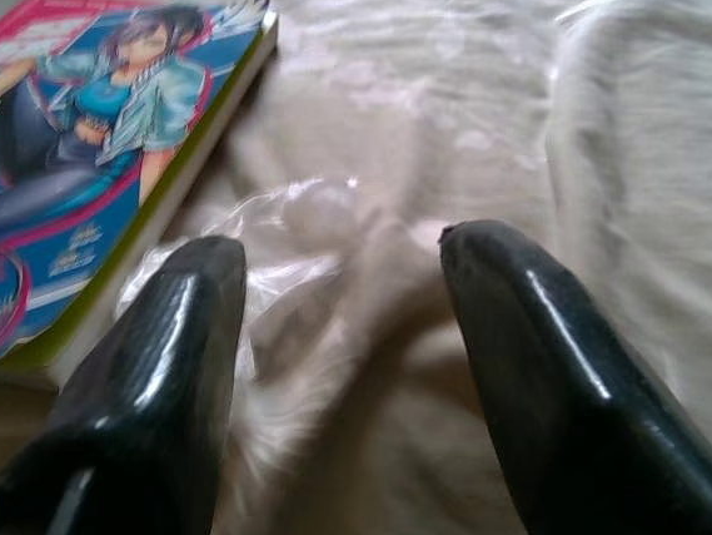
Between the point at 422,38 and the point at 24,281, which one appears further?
the point at 422,38

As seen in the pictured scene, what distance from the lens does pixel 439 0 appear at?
25.8 centimetres

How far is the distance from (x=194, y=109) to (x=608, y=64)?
0.182m

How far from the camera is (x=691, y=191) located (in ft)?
0.591

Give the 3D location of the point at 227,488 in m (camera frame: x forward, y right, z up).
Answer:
(0.123, -0.032, -0.054)

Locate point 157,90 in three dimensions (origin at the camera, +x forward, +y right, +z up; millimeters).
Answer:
(192, -79, 70)

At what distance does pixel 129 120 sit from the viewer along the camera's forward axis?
182 millimetres

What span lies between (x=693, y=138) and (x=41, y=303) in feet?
0.772

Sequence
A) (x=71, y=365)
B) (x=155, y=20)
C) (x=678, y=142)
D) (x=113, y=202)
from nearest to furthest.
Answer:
(x=71, y=365) → (x=113, y=202) → (x=678, y=142) → (x=155, y=20)

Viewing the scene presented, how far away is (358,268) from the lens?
0.479 feet

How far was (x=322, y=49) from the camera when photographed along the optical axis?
0.234 m

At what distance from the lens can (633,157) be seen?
189 mm

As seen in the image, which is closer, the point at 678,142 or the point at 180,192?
the point at 180,192

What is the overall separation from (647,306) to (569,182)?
5.1 centimetres

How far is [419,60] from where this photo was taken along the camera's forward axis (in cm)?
22.7

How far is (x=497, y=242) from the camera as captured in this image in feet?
0.280

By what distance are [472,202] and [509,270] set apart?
98mm

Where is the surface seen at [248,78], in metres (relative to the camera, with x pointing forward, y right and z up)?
(0.209, -0.047, 0.081)

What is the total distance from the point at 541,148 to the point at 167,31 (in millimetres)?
172

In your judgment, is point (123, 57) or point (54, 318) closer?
point (54, 318)

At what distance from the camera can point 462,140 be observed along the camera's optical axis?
0.192 metres

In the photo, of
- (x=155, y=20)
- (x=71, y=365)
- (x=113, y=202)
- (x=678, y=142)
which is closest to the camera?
(x=71, y=365)

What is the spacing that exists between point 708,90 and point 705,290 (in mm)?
112
